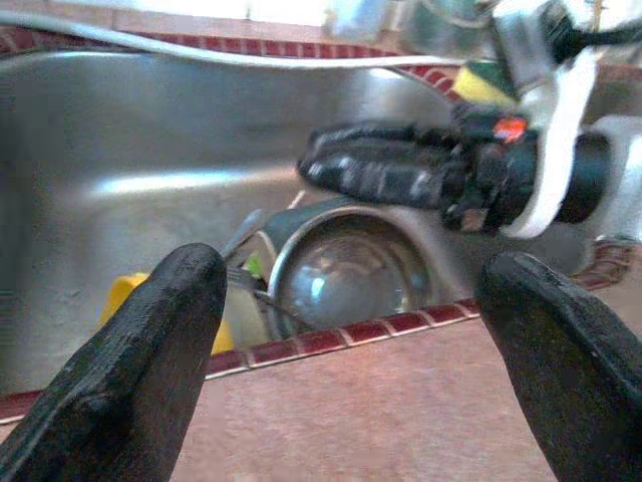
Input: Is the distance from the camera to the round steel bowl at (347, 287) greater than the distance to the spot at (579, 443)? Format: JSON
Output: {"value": true}
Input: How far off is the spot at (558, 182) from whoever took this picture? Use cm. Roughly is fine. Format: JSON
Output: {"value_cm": 17}
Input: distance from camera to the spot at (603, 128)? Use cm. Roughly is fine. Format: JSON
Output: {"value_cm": 18}
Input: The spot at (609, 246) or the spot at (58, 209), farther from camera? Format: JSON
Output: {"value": "spot at (58, 209)"}
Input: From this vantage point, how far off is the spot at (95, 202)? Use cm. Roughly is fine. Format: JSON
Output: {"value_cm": 39}
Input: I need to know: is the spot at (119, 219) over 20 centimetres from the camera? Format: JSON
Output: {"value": true}
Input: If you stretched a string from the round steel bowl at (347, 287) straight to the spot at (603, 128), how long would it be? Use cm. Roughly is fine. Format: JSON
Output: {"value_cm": 20}
